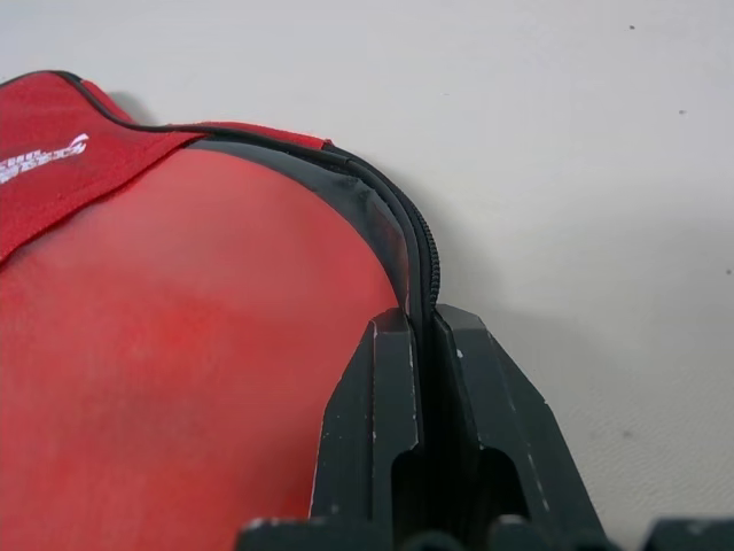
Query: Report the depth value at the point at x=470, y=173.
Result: 13.9 centimeters
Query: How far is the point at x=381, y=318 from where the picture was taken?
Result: 8.5 centimeters
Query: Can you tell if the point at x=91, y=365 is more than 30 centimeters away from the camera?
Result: nope
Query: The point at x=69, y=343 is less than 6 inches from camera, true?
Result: yep
